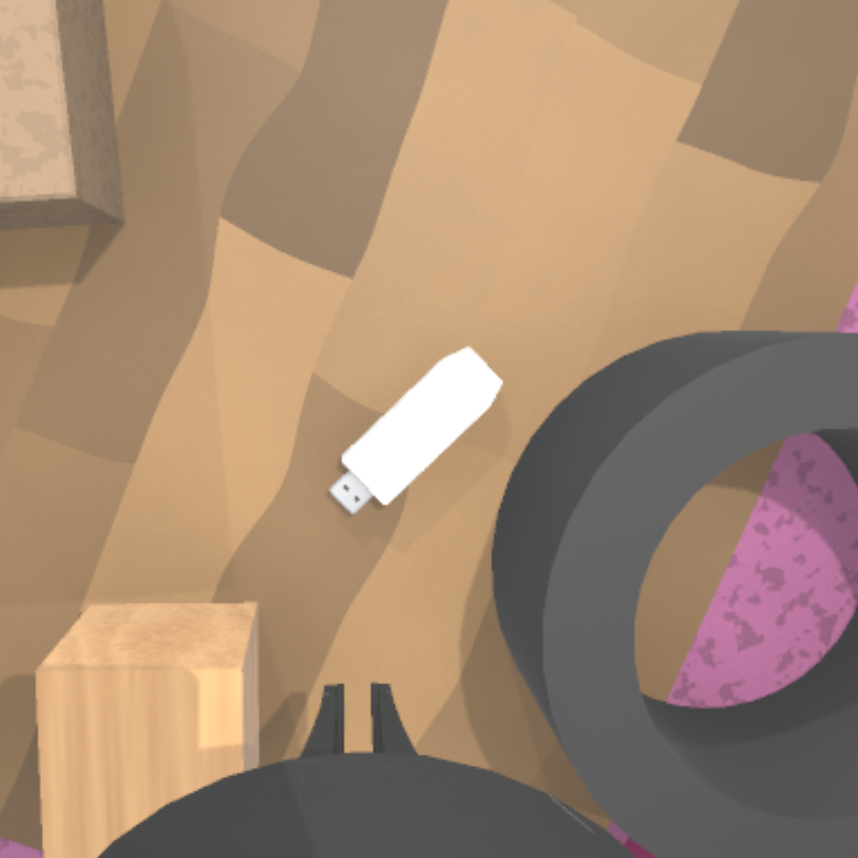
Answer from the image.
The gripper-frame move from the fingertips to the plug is 1.4 cm right, 4.9 cm up and 3.4 cm forward.
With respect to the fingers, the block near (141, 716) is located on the left.
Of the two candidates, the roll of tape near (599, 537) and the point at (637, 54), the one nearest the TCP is the roll of tape.
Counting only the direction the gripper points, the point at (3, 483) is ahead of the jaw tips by 3.7 cm.
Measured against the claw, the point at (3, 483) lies left.
